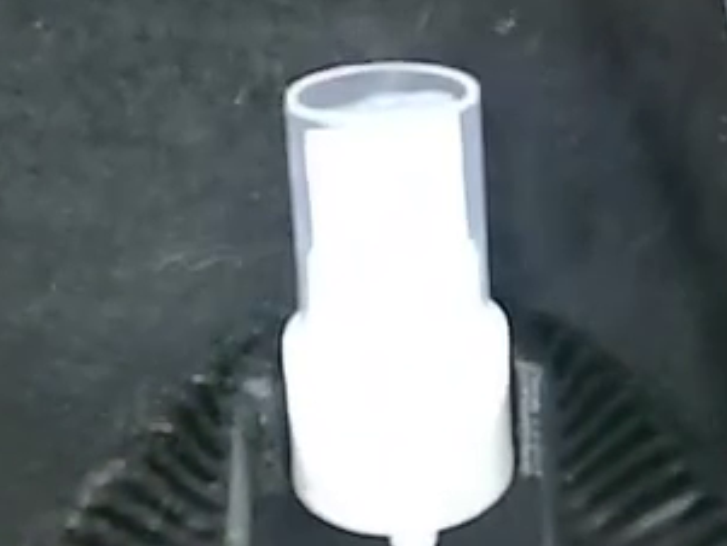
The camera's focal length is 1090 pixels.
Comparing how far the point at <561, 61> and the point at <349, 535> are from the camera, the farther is the point at <349, 535>.
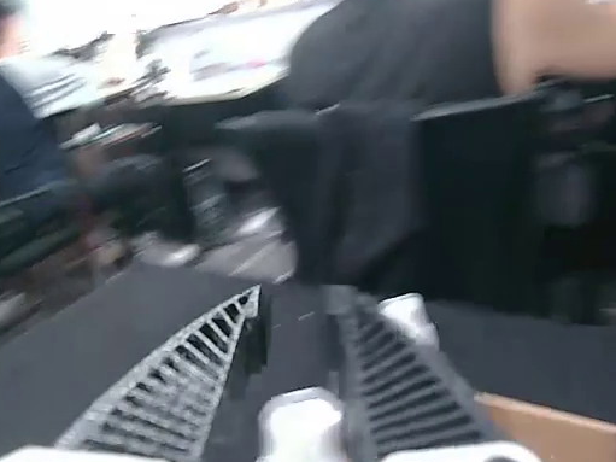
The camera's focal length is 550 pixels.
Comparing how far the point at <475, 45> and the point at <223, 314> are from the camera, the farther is the point at <475, 45>.
